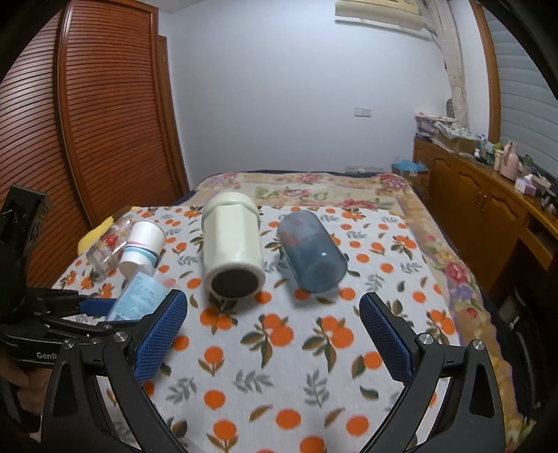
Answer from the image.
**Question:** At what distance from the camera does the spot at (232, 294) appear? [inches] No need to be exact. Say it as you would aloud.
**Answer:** nine inches

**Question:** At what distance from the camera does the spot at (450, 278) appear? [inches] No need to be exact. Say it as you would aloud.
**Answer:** twenty inches

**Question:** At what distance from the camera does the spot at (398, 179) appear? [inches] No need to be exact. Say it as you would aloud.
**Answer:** forty-six inches

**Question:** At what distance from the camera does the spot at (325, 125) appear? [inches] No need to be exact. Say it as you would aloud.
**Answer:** seventy-four inches

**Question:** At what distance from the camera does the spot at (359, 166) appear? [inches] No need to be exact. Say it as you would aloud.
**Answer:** eighty inches

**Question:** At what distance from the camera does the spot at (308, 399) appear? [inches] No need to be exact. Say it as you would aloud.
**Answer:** six inches

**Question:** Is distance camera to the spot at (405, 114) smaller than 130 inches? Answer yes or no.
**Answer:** yes

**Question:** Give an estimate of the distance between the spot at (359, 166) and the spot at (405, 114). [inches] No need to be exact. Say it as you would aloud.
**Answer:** thirty-one inches

